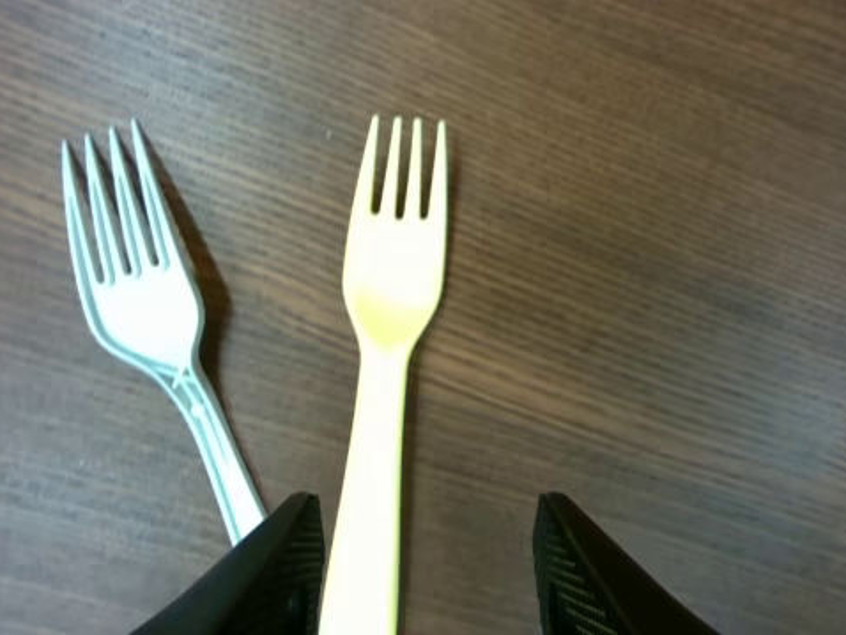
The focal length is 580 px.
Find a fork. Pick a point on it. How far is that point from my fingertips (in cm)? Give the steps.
Where the fingertips would meet: pixel (429, 522), depth ~ 9.5 cm
Fork: pixel (144, 310), depth ~ 14.1 cm
Forward = object depth - fingertip depth = 14.1 - 9.5 = 4.6 cm
Right of the fingertips ~ -7.1 cm
Down from the fingertips ~ -3.6 cm
Straight-line distance = sqrt(forward**2 + right**2 + down**2) = sqrt(4.6**2 + (-7.1)**2 + (-3.6)**2) = 9.2 cm
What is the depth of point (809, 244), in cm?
15.9
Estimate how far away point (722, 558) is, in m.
0.173
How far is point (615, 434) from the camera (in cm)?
16.5
